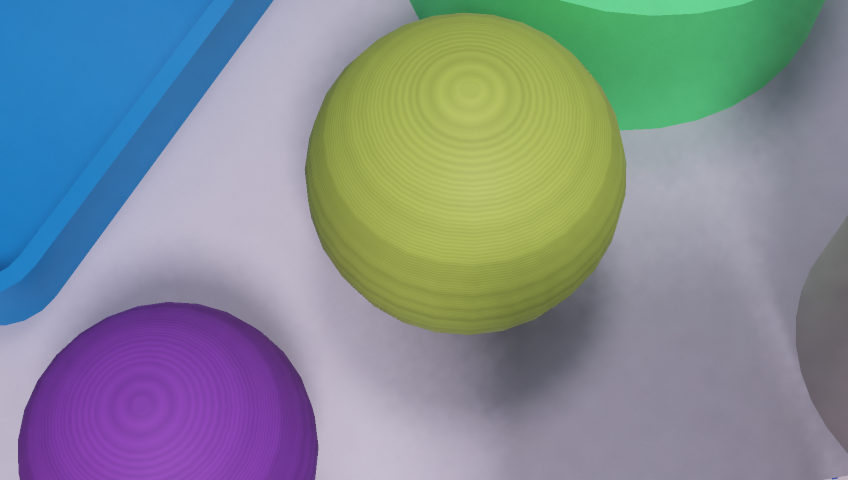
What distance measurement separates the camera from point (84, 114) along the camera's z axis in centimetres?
30.4

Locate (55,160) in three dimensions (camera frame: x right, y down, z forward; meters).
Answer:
(-0.088, -0.019, 0.299)

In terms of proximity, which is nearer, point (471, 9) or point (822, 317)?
point (822, 317)

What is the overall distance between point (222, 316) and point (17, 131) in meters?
0.10

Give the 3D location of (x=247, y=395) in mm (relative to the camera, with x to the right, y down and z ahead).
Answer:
(-32, 28, 225)

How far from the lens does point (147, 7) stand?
317mm

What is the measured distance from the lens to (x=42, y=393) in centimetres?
22.8

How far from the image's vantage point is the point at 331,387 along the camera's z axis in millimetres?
278

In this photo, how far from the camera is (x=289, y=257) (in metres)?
0.29

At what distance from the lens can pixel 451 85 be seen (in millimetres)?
233

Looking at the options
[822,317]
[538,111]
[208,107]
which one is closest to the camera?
[538,111]

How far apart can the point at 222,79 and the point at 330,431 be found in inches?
3.74

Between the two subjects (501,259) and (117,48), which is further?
(117,48)

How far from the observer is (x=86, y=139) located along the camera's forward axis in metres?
0.30

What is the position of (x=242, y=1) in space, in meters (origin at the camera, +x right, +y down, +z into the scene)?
(-0.044, -0.058, 0.305)

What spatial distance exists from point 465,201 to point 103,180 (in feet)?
0.31

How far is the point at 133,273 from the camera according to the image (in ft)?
0.95

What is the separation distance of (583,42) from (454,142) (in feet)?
0.20

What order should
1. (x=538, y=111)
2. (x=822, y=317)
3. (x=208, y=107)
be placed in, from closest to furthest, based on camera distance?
(x=538, y=111), (x=822, y=317), (x=208, y=107)

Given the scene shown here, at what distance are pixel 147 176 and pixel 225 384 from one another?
0.09m

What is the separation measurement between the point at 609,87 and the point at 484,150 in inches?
2.74

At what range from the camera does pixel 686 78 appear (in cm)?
28.6
